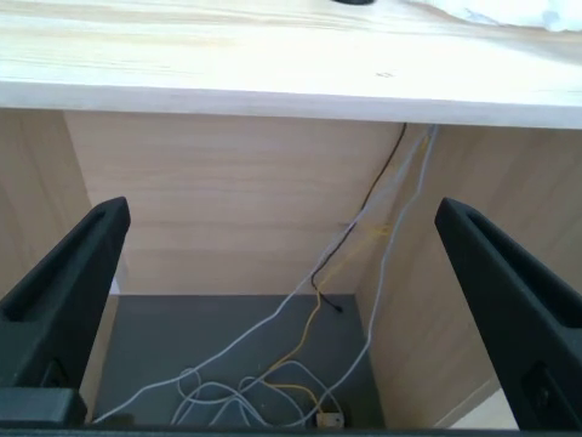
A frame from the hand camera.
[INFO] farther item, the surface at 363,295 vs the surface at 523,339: the surface at 363,295
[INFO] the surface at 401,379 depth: 989 mm
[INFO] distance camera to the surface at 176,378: 1037 mm
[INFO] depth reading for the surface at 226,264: 1123 mm
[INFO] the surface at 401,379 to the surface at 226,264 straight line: 537 mm
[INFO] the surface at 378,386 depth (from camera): 1111 mm
